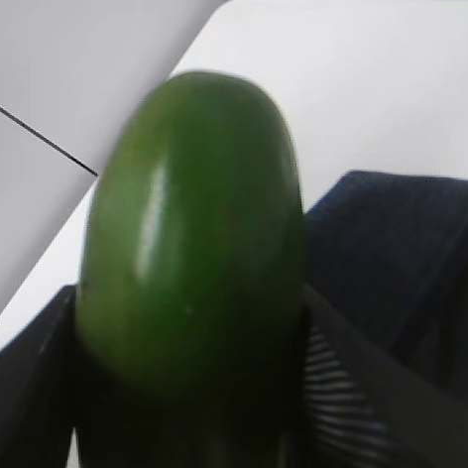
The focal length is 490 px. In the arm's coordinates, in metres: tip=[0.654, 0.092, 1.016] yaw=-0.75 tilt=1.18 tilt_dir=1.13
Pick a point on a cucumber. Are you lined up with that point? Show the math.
Cucumber: at (192, 241)
Going straight down, the gripper lands at: (183, 314)
Error right in the picture ≈ 0.026 m
Error up in the picture ≈ -0.006 m, after correcting for the viewing angle (in raw pixels, the point is above the landing spot)
Picture right, in the arm's axes = (cos(yaw), sin(yaw)) = (cos(-0.75), sin(-0.75)) = (0.732, -0.682)
Picture up, in the arm's axes = (-sin(yaw), cos(yaw)) = (0.682, 0.732)
Move = error right · picture right + error up · picture up = 0.026 · (0.732, -0.682) + (-0.006) · (0.682, 0.732) = (0.015, -0.022) m
New position = tip + move = (0.654, 0.092) + (0.015, -0.022) = (0.669, 0.070) m
Length of the move = √(0.015² + (-0.022)²) = 0.027 m
Lined up (within 0.02 m)? 0.027 ≥ 0.02, so no
